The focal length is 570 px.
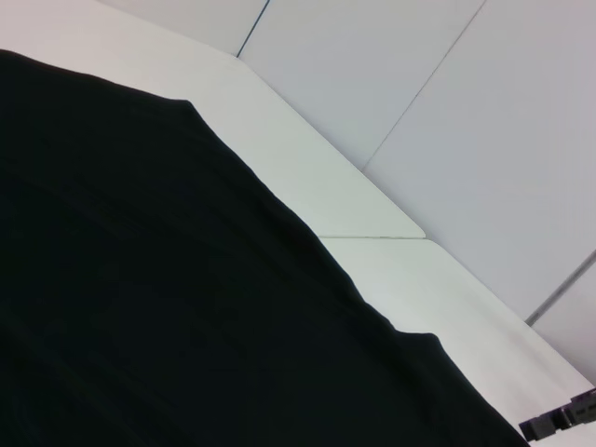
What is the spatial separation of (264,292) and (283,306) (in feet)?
0.069

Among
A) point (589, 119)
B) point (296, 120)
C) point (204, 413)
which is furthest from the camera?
point (296, 120)

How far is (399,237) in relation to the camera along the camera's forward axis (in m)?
0.863

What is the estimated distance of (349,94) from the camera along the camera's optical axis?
3.445ft

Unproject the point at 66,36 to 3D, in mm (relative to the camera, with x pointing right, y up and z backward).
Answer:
(-286, 242, -728)

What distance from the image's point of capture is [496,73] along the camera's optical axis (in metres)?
0.886

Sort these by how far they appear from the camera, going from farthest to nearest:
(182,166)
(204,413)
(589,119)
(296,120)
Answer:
(296,120) → (589,119) → (182,166) → (204,413)

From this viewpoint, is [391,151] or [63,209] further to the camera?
[391,151]

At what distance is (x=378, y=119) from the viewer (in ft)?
3.337

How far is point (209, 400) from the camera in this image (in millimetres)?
358

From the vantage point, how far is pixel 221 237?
1.742 ft

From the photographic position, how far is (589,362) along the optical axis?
0.836 metres

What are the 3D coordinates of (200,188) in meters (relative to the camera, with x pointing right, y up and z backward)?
(-0.094, 0.040, -0.588)

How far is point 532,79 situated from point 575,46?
0.071 metres

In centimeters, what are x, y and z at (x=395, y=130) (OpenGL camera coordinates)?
(18.2, 16.9, -99.8)

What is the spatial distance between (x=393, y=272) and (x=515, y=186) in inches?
11.34

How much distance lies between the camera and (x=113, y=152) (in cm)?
54.6

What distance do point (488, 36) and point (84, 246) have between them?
0.731 m

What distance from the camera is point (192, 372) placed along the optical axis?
36.9 cm

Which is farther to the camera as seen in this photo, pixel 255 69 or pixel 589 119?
pixel 255 69

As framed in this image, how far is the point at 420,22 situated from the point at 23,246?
0.786m

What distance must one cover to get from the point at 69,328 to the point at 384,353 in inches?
11.41

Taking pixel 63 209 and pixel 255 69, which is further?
pixel 255 69
